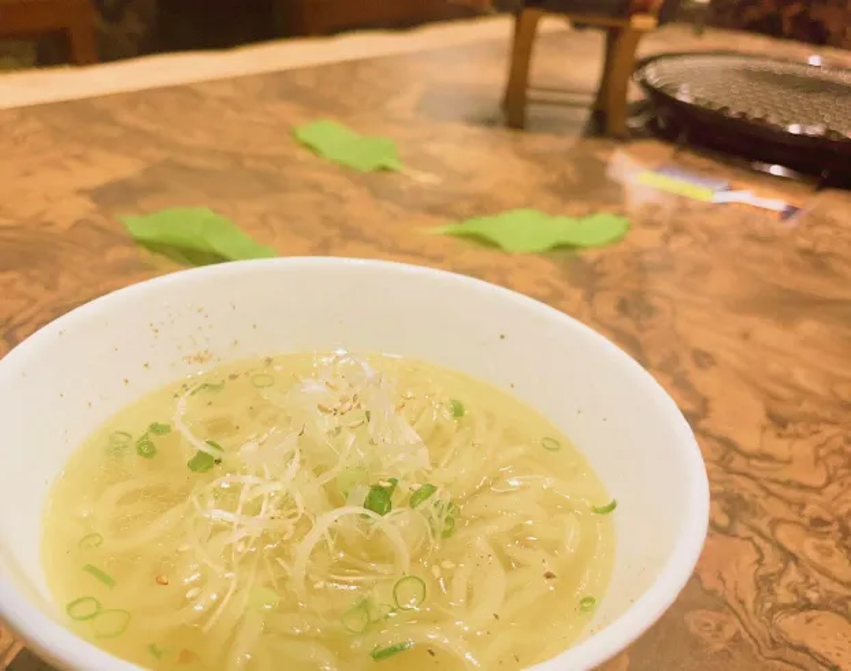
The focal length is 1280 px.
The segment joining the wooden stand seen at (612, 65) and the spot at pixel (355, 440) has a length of 0.559 m.
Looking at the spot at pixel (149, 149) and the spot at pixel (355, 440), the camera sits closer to the spot at pixel (355, 440).
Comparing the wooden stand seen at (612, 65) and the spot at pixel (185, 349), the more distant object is the wooden stand seen at (612, 65).
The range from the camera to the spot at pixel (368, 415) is 0.629 m.
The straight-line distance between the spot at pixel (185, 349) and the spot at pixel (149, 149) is 0.354 m.
